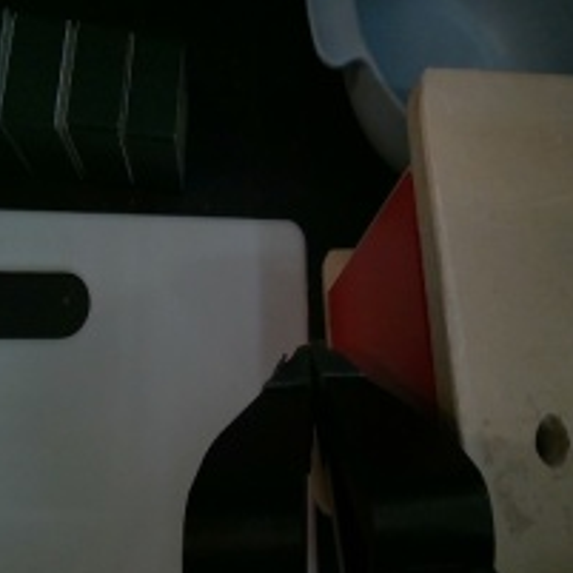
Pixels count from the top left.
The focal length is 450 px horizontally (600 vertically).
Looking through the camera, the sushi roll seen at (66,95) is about 17.2 centimeters away.
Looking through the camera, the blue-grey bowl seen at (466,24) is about 24.8 centimeters away.
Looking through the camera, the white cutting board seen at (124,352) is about 18.8 centimeters away.
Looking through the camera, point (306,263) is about 20.9 centimeters away.
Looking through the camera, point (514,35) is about 23.9 centimeters away.
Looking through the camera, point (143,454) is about 18.0 centimeters away.
